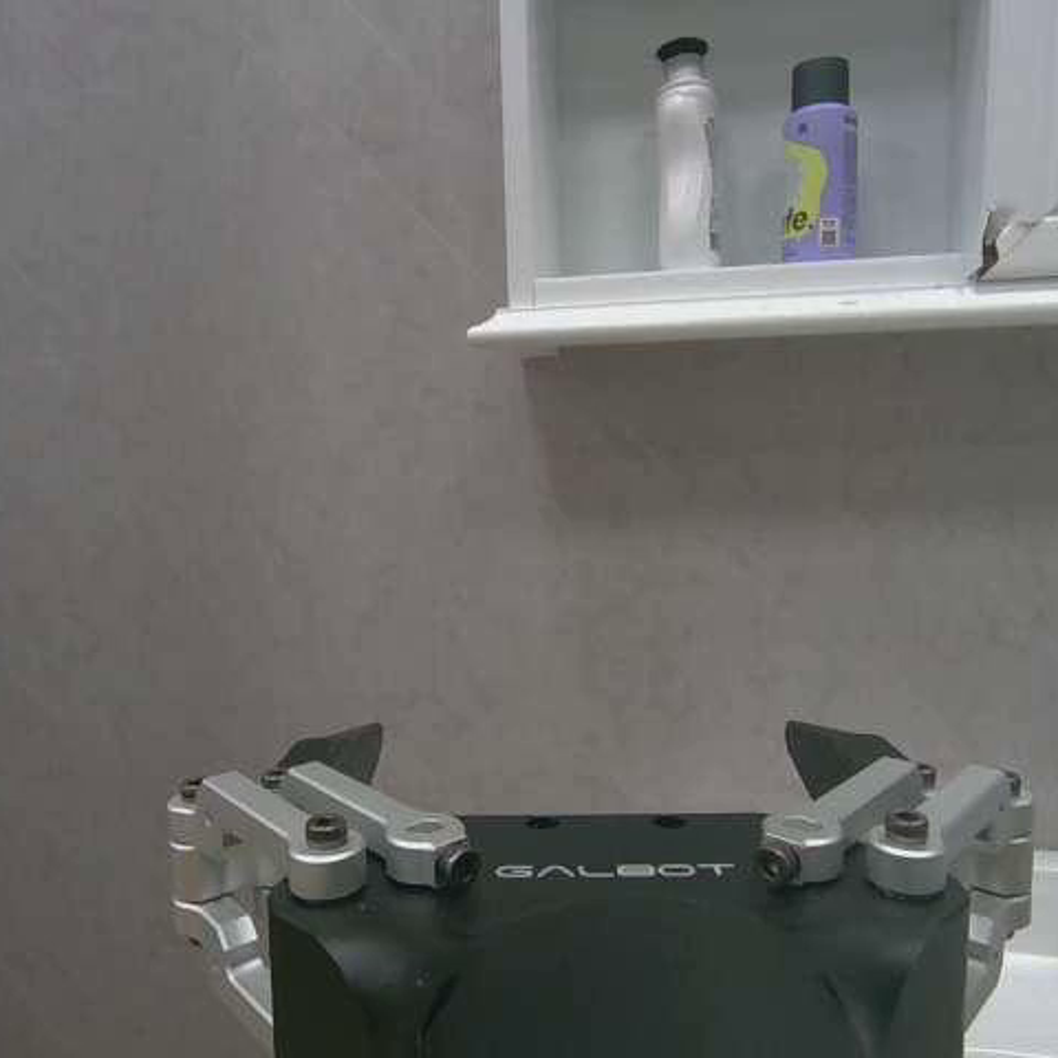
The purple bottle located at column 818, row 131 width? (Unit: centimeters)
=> I'd put it at 4.0 centimeters.
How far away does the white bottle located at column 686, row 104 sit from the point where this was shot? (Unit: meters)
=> The camera is 0.539 meters from the white bottle located at column 686, row 104.
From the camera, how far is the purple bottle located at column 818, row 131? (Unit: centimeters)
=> It's 50.7 centimeters away.
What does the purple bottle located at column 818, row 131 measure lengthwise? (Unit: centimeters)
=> It measures roughly 12.0 centimeters.
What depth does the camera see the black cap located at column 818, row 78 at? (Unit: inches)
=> It's 20.1 inches away.
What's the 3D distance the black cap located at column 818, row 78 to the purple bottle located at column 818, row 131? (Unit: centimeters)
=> The distance is about 3.4 centimeters.
